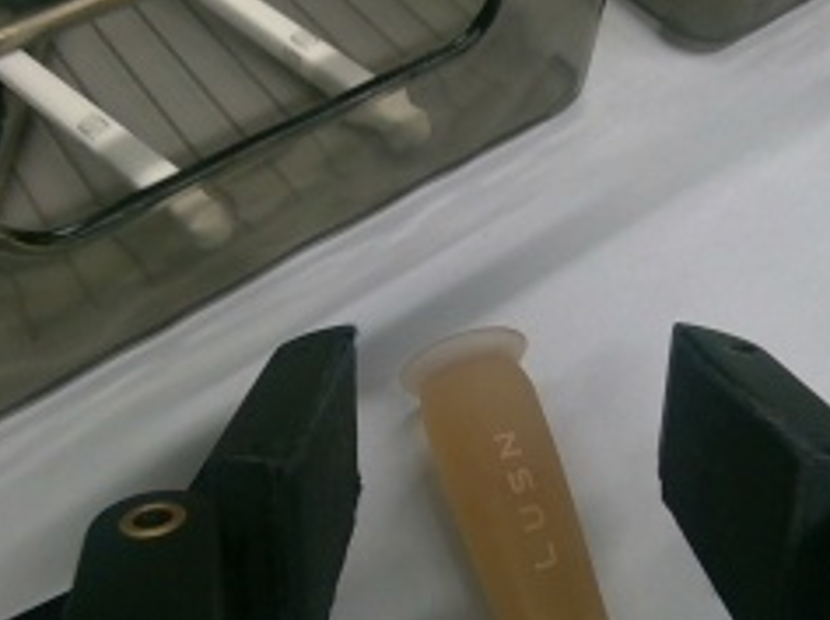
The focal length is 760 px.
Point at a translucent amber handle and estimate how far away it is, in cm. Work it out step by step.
Position in the image: (527, 530)
Opposite edges: (474, 567), (584, 534)
Size in pixels = √((584 − 474)² + (567 − 534)²) = 115 px
Actual size ≈ 1.5 cm
Distance from the camera = focal length × actual size / size in pixels = 760 × 1.5 / 115 = 9.9 cm
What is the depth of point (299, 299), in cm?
14.2
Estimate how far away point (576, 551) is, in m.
0.10
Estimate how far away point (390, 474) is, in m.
0.13
